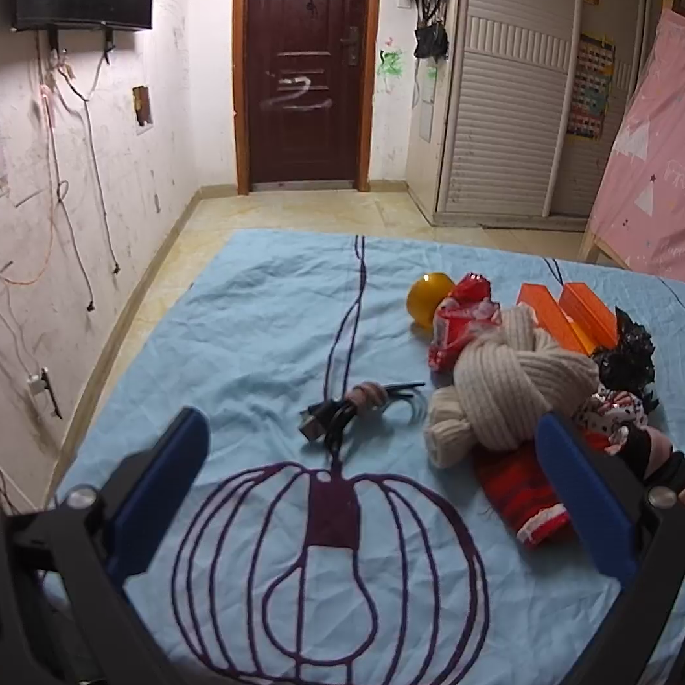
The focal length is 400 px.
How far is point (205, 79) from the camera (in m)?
2.044
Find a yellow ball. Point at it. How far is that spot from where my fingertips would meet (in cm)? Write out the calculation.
Where the fingertips would meet: pixel (370, 411), depth ~ 13.1 cm
Yellow ball: pixel (431, 288), depth ~ 28.0 cm
Ahead = object depth - fingertip depth = 28.0 - 13.1 = 14.9 cm
Right of the fingertips ~ 4.3 cm
Down from the fingertips ~ -4.8 cm
Total distance = sqrt(ahead**2 + right**2 + down**2) = sqrt(14.9**2 + 4.3**2 + (-4.8)**2) = 16.2 cm
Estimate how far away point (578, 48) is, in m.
1.736
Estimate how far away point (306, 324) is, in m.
0.291
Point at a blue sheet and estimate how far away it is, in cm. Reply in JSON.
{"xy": [295, 580], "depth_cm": 14.1}
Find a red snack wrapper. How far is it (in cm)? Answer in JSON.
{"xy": [468, 311], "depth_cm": 23.4}
